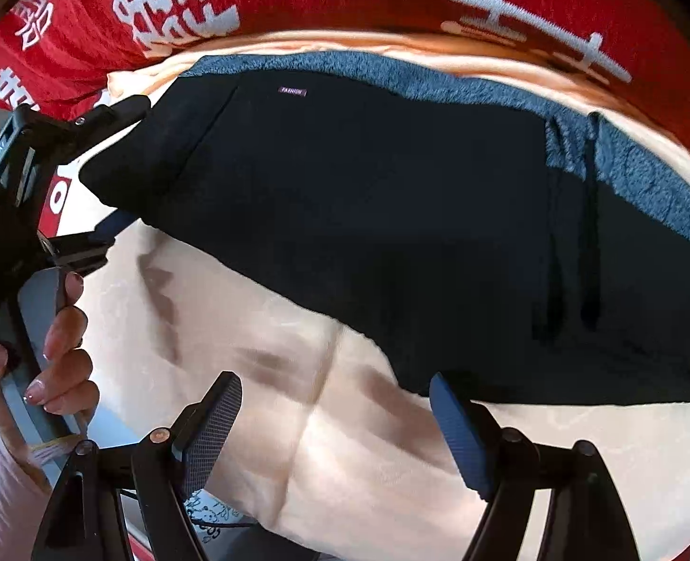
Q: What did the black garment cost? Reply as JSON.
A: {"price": null, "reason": "The photo can't show what the garment cost."}
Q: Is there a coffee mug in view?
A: No, there isn't.
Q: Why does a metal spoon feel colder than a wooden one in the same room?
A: Metal conducts heat away from your hand faster than wood does.
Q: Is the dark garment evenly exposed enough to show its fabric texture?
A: Not really, most of the dark fabric looks nearly solid black with little texture visible.
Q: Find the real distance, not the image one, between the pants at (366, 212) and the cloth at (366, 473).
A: 17.0 cm
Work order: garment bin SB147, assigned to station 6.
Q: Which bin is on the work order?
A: The work order lists garment bin SB147.
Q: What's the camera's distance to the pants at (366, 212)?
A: 16.4 cm
